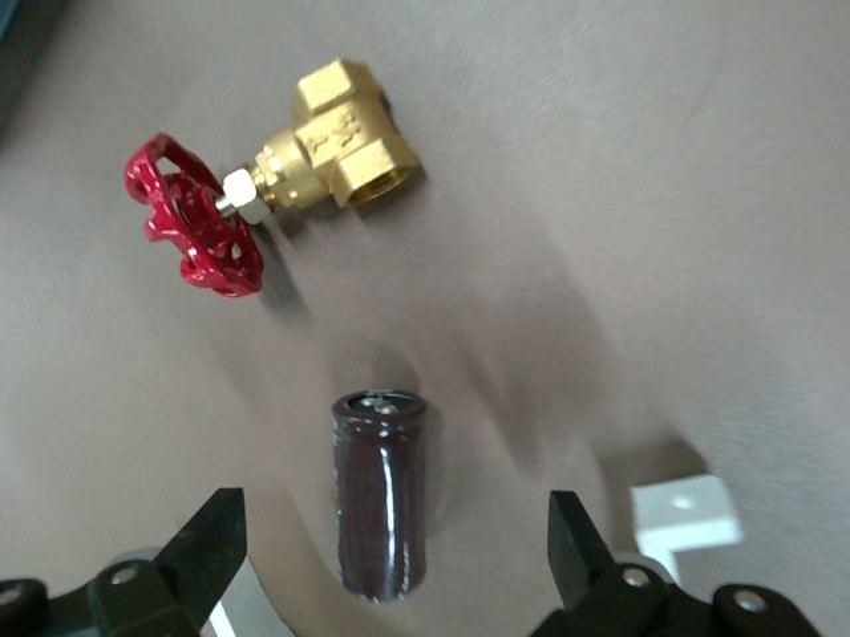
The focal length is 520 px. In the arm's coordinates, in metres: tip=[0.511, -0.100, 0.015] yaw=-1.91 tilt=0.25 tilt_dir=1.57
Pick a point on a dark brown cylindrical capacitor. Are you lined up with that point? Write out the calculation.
Dark brown cylindrical capacitor: pixel (379, 427)
Spot straight below the gripper: (396, 518)
Gap right in the picture ≈ -0.004 m
Gap up in the picture ≈ 0.032 m
Picture right, in the arm's axes = (cos(yaw), sin(yaw)) = (cos(-1.91), sin(-1.91)) = (-0.333, -0.943)
Picture up, in the arm's axes = (-sin(yaw), cos(yaw)) = (0.943, -0.333)
Move = gap right × picture right + gap up × picture up = -0.004 × (-0.333, -0.943) + 0.032 × (0.943, -0.333) = (0.032, -0.007) m
Goal = tip + move = (0.511, -0.100) + (0.032, -0.007) = (0.543, -0.107) m
Distance to move = √(0.032² + (-0.007)²) = 0.033 m
Lined up (within 0.02 m)? 0.033 ≥ 0.02, so no
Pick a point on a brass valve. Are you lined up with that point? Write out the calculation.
Brass valve: pixel (343, 149)
Spot straight below the gripper: (396, 518)
Gap right in the picture ≈ -0.010 m
Gap up in the picture ≈ 0.113 m
Picture right, in the arm's axes = (cos(yaw), sin(yaw)) = (cos(-1.91), sin(-1.91)) = (-0.333, -0.943)
Picture up, in the arm's axes = (-sin(yaw), cos(yaw)) = (0.943, -0.333)
Move = gap right × picture right + gap up × picture up = -0.010 × (-0.333, -0.943) + 0.113 × (0.943, -0.333) = (0.110, -0.028) m
Goal = tip + move = (0.511, -0.100) + (0.110, -0.028) = (0.621, -0.128) m
Distance to move = √(0.110² + (-0.028)²) = 0.114 m
Lined up (within 0.02 m)? 0.114 ≥ 0.02, so no
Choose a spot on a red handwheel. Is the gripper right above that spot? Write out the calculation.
Red handwheel: pixel (222, 259)
Spot straight below the gripper: (396, 518)
Gap right in the picture ≈ -0.046 m
Gap up in the picture ≈ 0.082 m
Picture right, in the arm's axes = (cos(yaw), sin(yaw)) = (cos(-1.91), sin(-1.91)) = (-0.333, -0.943)
Picture up, in the arm's axes = (-sin(yaw), cos(yaw)) = (0.943, -0.333)
Move = gap right × picture right + gap up × picture up = -0.046 × (-0.333, -0.943) + 0.082 × (0.943, -0.333) = (0.093, 0.016) m
Goal = tip + move = (0.511, -0.100) + (0.093, 0.016) = (0.604, -0.084) m
Distance to move = √(0.093² + 0.016²) = 0.094 m
Lined up (within 0.02 m)? 0.094 ≥ 0.02, so no
